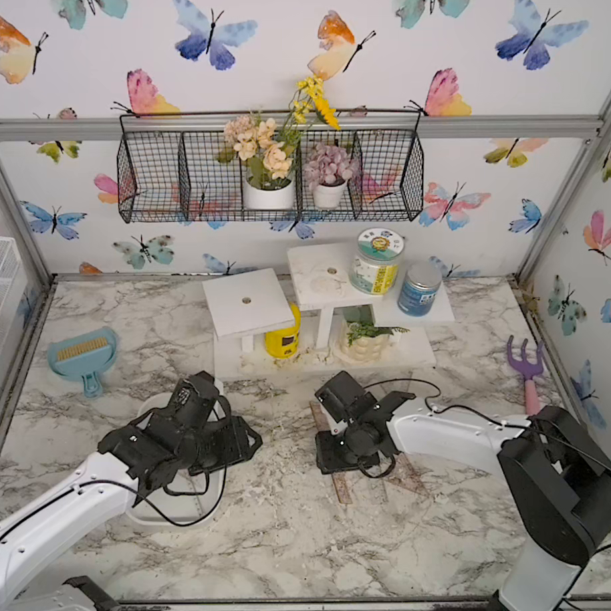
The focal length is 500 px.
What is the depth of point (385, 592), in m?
0.798
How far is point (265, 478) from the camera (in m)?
0.918
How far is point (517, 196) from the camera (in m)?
1.102
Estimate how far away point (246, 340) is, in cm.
105.4
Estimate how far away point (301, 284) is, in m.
0.912
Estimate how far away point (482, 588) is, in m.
0.800
